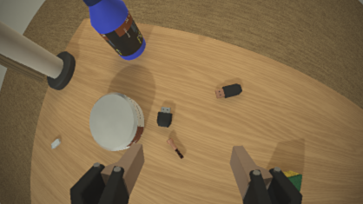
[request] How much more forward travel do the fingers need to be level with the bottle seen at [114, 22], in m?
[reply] 0.072 meters.
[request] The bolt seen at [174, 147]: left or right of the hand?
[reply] Left.
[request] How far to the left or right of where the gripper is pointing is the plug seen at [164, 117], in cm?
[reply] Left 3.4 centimeters.
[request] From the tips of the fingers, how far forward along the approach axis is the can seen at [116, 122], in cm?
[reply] 7.3 centimeters.
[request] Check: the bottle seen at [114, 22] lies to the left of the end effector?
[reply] Yes.
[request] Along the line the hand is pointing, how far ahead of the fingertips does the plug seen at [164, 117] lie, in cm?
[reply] 9.7 centimeters.
